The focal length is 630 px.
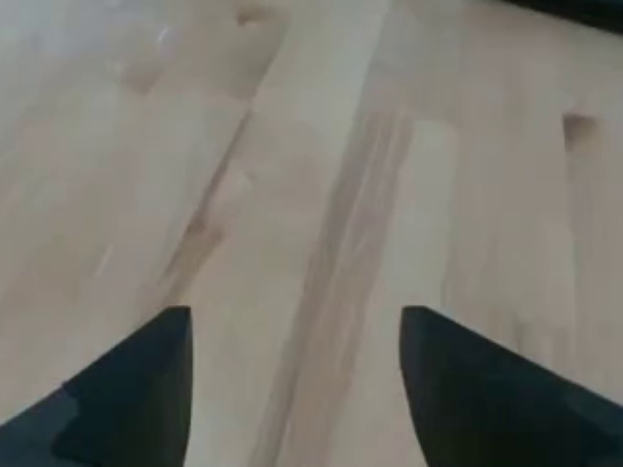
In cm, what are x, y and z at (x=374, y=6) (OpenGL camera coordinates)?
(3.5, 12.9, -36.3)

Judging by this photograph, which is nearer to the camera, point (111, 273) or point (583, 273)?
point (111, 273)

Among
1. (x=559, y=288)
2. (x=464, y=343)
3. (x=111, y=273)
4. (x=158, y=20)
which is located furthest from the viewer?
(x=158, y=20)

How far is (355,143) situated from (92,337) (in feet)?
0.46

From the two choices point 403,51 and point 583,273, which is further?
point 403,51

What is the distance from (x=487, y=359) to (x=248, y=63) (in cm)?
25.2

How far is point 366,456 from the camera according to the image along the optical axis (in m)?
0.18

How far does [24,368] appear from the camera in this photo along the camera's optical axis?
18.3 centimetres

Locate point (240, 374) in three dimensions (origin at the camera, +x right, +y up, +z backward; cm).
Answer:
(-2.2, -4.3, -19.3)

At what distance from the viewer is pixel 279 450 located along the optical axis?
178 mm

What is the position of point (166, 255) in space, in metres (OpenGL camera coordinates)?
(-0.052, -0.008, -0.221)

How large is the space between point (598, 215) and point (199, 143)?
16.5 cm

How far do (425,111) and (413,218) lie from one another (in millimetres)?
73

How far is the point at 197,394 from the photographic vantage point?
186 mm

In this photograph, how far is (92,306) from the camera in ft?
0.66

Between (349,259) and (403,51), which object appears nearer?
(349,259)

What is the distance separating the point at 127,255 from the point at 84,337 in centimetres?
3.6

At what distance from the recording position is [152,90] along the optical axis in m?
0.29

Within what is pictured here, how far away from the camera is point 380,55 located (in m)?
0.33

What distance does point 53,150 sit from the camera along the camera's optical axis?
251mm

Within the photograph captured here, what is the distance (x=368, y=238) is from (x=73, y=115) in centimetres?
14.0

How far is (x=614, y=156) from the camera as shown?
292mm

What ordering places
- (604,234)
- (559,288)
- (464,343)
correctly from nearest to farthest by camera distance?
(464,343)
(559,288)
(604,234)
